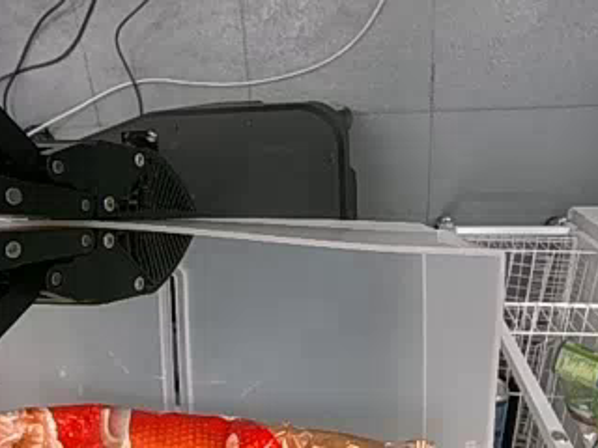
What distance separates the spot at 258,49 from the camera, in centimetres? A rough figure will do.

90 centimetres

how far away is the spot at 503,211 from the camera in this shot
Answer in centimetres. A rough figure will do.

92 centimetres

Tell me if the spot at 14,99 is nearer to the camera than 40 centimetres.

No

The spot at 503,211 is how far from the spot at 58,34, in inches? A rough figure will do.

44 inches

